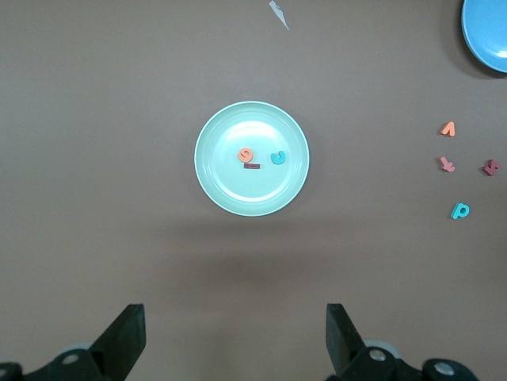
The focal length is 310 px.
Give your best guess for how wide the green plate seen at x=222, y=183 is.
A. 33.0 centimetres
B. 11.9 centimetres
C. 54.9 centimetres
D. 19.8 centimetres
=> D
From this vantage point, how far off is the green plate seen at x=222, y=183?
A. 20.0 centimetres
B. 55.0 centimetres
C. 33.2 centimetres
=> B
